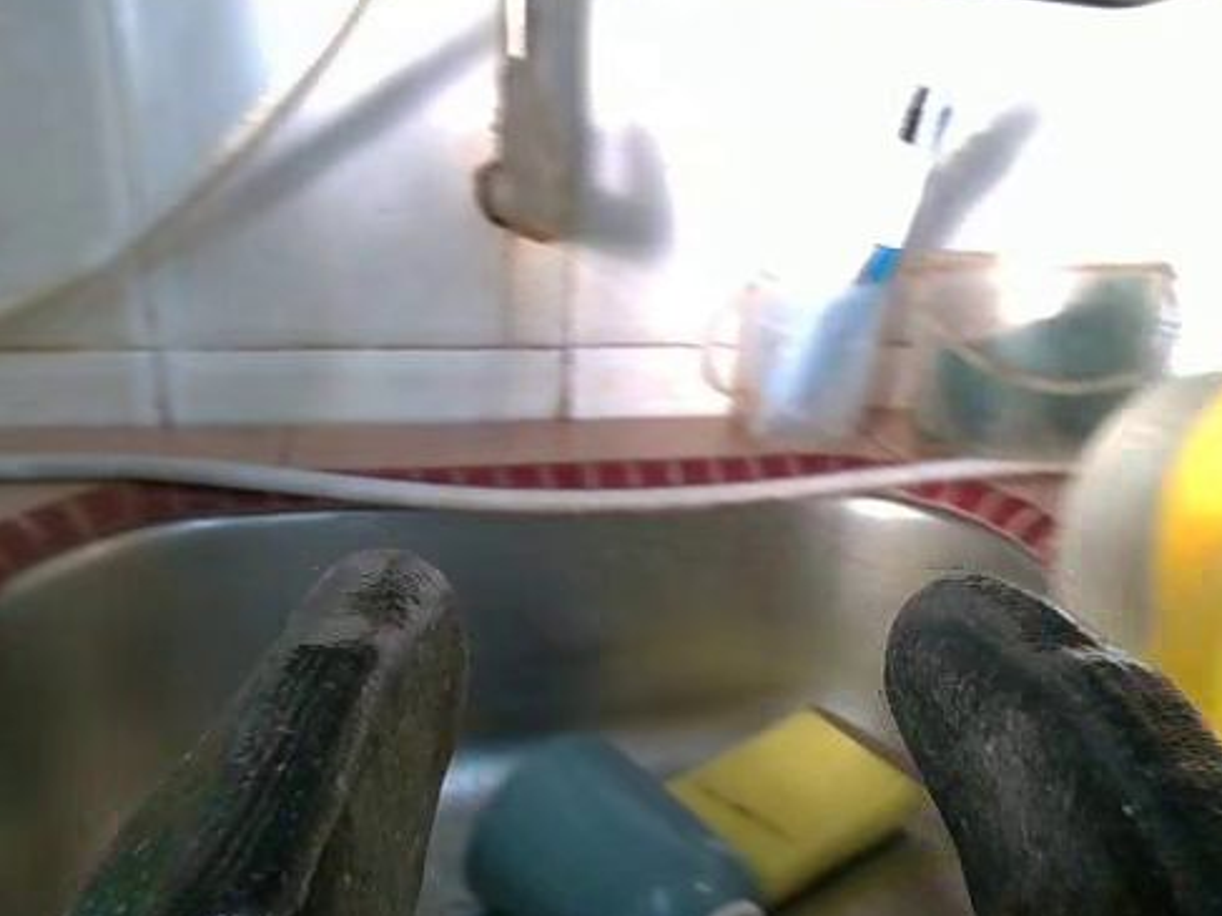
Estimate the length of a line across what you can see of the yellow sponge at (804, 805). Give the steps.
True size ≈ 7.1 cm
Endpoints: (759, 733), (842, 863)
Size in the image = √((842 − 759)² + (863 − 733)²) = 154 px
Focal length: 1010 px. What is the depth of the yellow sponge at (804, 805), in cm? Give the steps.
Depth = focal length × true size ÷ size in the image = 1010 × 7.1 ÷ 154 = 46.6 cm
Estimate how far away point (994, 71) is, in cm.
49.0
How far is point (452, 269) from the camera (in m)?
0.468
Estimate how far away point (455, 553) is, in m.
0.424
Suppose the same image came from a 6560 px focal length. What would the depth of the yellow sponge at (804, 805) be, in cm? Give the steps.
Depth = focal length × true size ÷ size in the image = 6560 × 7.1 ÷ 154 = 302.4 cm
